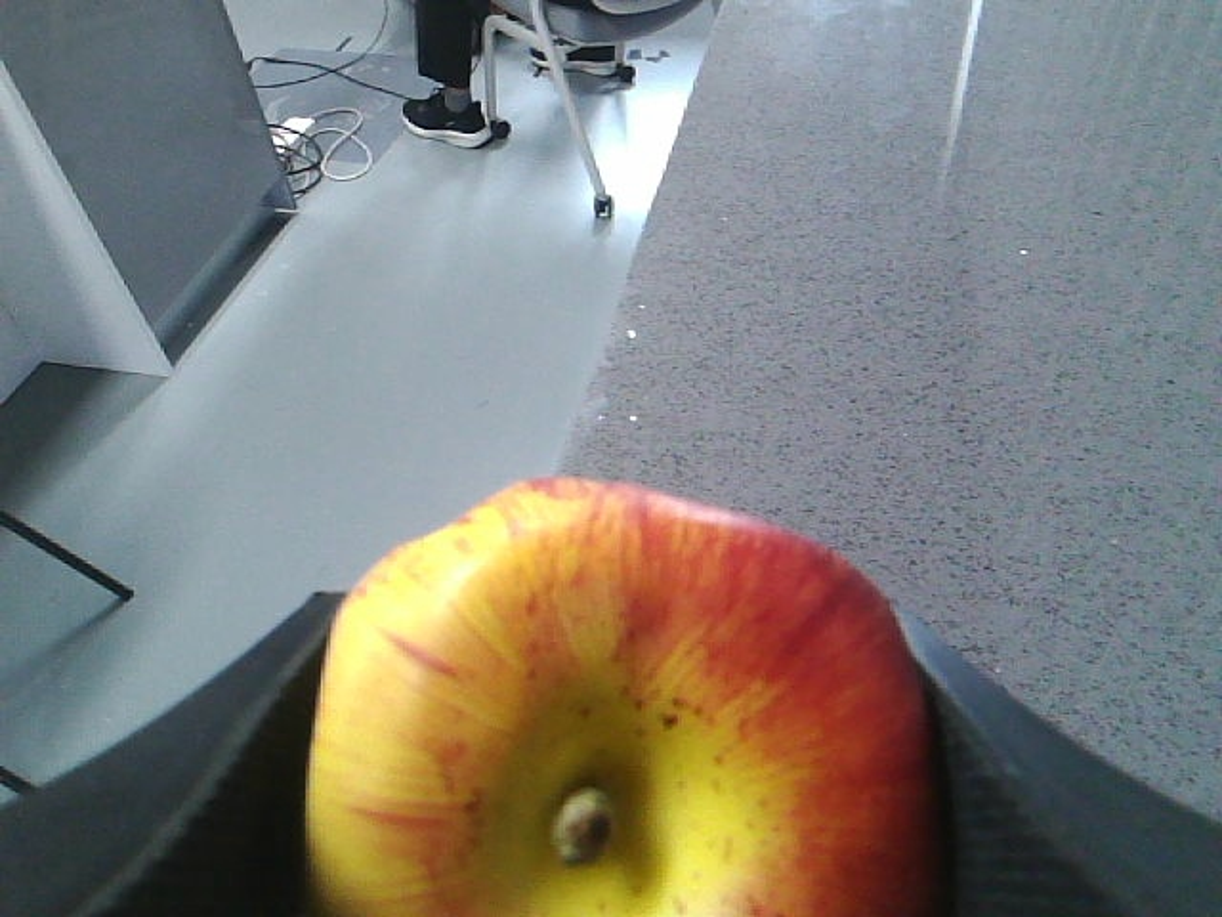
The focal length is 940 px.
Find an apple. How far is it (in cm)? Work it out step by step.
Location: (623, 705)
Edge pixels: (317, 697), (923, 697)
Size in the image = 923 - 317 = 606 px
Physical size ≈ 5.9 cm
Depth = focal length · physical size / size in the image = 940 · 5.9 / 606 = 9.2 cm
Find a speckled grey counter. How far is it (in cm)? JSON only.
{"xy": [957, 285], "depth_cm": 70.2}
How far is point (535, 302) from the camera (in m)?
2.08
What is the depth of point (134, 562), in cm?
167.4
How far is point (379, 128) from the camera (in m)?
2.69
